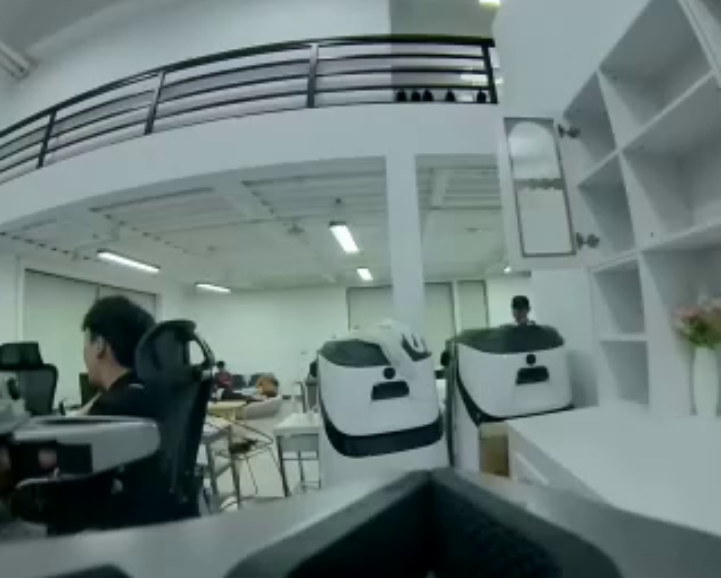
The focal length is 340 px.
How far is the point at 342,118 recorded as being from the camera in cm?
244.0

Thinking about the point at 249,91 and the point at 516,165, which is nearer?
the point at 516,165

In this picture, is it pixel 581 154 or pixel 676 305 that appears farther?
pixel 581 154

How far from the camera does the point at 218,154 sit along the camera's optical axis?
8.402ft

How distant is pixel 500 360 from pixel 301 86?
8.949 ft

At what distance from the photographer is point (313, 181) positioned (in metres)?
3.261

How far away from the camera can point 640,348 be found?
3.144ft

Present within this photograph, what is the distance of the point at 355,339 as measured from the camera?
58.72 inches

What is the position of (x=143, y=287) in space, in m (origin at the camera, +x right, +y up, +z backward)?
(-4.298, 0.048, -6.413)

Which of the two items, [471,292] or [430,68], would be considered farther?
[471,292]

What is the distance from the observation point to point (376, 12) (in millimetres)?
2915

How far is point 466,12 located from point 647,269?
402.2cm

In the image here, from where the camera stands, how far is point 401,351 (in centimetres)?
142.4

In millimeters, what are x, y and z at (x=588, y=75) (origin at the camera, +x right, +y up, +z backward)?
(738, 746, -887)

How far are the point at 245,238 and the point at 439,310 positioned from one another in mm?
3297

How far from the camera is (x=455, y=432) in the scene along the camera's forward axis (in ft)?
5.202

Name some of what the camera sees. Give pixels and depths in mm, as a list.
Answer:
- narrow framed cabinet door (532,184): 1097 mm

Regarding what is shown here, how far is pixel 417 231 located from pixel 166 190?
2.210 m
